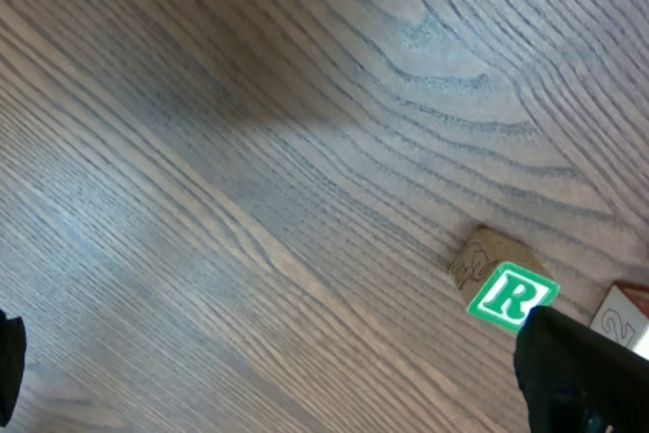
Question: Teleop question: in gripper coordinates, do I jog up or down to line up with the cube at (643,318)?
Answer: down

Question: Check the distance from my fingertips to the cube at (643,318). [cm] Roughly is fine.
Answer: roughly 22 cm

